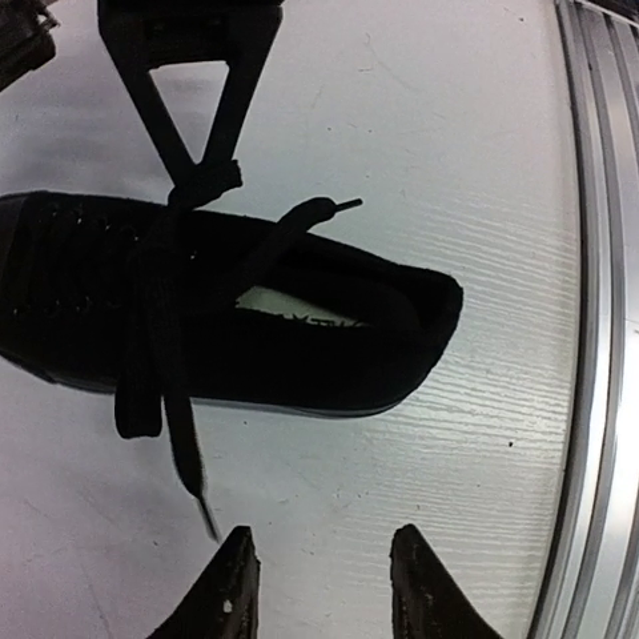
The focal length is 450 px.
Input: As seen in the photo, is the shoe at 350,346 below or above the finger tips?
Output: Above.
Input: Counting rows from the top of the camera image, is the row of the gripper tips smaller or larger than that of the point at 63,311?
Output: Larger.
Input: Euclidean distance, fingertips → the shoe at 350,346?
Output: 7.7cm.
